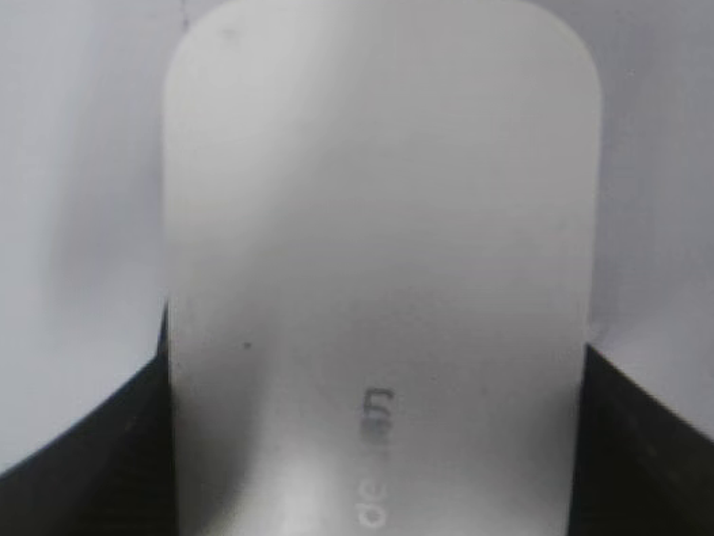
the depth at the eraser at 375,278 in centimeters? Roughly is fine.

10 cm.

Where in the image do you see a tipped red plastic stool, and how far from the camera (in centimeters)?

I can't find the tipped red plastic stool in this picture.

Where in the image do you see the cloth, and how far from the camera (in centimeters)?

I don't see the cloth anywhere in the frame.

